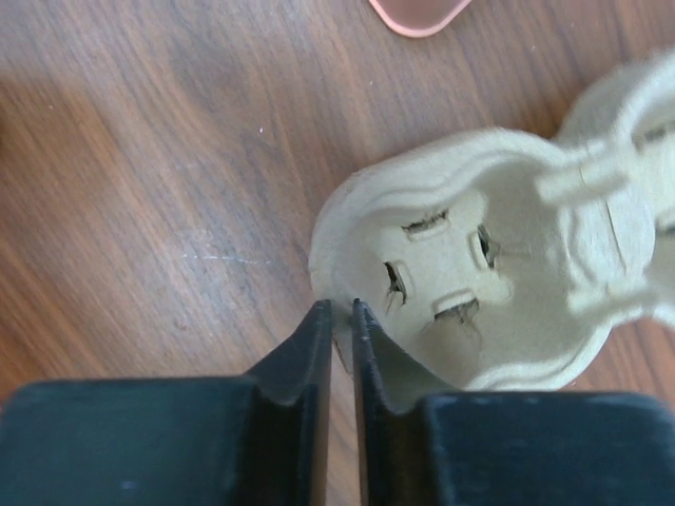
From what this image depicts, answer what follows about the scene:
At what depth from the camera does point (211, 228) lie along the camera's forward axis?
0.696 ft

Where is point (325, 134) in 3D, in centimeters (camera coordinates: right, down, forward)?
(-1.0, -6.2, 20.6)

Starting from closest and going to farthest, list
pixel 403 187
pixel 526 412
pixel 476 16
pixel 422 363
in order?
pixel 526 412 → pixel 403 187 → pixel 422 363 → pixel 476 16

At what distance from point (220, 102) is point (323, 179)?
0.202 ft

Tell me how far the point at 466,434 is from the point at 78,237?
0.760ft

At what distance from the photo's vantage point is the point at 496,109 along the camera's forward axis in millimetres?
207

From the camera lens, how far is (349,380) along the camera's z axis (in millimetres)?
234

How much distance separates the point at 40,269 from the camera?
21.2 centimetres

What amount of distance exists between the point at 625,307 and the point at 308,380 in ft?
0.427

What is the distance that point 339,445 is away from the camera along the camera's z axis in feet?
0.796

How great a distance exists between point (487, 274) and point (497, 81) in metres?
0.097

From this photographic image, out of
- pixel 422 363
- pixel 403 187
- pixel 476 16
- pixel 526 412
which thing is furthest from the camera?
pixel 476 16

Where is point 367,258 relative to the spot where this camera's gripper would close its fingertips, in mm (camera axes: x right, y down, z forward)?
(10, -18, 21)

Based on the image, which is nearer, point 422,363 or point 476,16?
point 422,363

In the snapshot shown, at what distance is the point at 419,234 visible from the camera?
0.601 ft

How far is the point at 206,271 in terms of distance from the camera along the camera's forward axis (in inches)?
8.53

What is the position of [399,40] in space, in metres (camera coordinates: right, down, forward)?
(0.026, -0.106, 0.199)

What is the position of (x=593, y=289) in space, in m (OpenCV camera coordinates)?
(0.092, 0.011, 0.153)

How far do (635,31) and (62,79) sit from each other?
0.916ft

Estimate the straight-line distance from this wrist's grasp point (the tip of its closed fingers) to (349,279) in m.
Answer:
0.012

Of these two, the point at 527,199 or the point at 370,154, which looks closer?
the point at 527,199

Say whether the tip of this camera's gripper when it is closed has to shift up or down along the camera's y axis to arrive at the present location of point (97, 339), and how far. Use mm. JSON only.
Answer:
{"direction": "down", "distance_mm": 25}

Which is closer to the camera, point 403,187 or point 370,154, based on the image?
point 403,187

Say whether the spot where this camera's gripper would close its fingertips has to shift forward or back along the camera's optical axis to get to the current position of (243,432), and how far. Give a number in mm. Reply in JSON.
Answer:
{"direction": "back", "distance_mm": 117}

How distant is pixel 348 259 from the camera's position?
0.155m

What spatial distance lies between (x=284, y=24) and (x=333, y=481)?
251mm

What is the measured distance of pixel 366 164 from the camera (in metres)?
0.210
